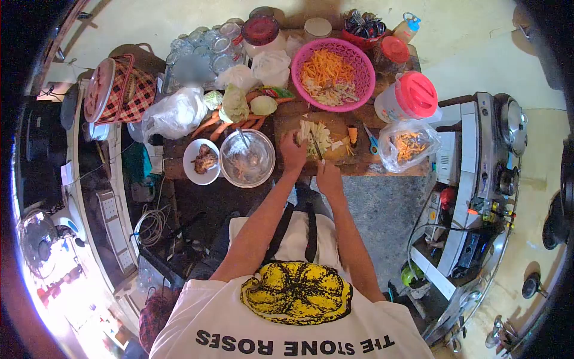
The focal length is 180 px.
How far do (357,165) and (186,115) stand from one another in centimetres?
58.2

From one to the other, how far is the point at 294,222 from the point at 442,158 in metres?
1.487

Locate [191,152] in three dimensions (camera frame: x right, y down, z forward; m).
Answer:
(-0.360, -0.096, 0.565)

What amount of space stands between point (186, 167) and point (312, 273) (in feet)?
1.746

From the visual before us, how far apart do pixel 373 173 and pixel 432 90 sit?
35.3 centimetres

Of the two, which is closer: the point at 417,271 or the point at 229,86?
the point at 229,86

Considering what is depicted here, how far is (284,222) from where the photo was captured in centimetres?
46.8

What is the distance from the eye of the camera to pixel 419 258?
129.0 cm

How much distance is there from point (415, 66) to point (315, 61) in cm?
43.7

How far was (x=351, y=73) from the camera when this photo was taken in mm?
548

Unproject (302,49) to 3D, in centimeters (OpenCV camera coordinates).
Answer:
(2.5, -41.6, 48.0)

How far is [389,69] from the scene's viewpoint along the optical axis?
47.8cm

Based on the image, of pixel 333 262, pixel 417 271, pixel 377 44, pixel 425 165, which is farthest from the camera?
pixel 417 271

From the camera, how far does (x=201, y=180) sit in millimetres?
590

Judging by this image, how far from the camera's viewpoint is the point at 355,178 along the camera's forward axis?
1335 mm

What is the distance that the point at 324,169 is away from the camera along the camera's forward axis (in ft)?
1.694

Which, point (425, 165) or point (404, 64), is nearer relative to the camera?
point (404, 64)

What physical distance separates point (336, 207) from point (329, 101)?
33.9 centimetres

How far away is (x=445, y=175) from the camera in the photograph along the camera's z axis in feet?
3.869

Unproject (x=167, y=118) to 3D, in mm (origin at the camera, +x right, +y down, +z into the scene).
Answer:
(-386, -188, 438)

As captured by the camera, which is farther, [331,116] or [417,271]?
[417,271]

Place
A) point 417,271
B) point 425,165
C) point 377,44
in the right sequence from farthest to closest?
point 417,271, point 425,165, point 377,44

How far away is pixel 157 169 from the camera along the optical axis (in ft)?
3.717
